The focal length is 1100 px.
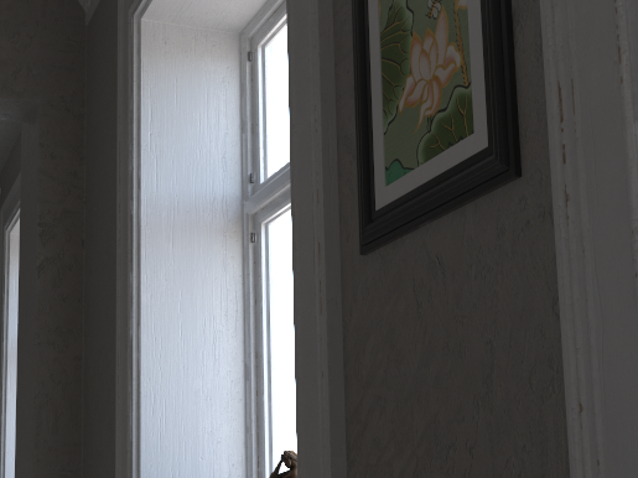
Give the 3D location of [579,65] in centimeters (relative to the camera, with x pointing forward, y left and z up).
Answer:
(149, -34, 23)

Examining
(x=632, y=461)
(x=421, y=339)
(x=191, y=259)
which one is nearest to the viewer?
(x=632, y=461)

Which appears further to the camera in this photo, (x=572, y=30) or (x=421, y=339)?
(x=421, y=339)

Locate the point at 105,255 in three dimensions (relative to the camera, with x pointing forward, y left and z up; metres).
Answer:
(4.16, 0.81, -0.06)

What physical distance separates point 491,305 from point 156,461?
6.86 feet

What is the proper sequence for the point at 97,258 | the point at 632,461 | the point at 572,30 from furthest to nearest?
the point at 97,258, the point at 572,30, the point at 632,461

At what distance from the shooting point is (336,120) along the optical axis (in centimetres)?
227

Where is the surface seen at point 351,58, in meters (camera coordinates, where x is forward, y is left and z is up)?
(2.23, -0.06, 0.36)

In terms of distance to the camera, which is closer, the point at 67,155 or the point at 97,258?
the point at 97,258

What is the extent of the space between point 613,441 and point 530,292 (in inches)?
11.8

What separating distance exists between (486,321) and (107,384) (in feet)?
8.42

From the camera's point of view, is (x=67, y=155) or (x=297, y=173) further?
(x=67, y=155)

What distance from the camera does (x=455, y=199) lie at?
1.78 metres

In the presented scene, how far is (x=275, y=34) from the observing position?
3859 mm

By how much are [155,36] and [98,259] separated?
0.92 m

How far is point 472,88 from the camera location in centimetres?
177

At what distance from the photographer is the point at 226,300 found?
3.75 metres

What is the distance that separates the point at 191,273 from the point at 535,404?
2.29 metres

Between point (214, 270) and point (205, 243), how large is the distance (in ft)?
0.33

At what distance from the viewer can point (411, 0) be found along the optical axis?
6.53 feet

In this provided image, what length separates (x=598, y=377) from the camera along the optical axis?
1.39 m

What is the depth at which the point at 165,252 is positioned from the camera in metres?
3.70

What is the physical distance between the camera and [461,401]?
5.70ft
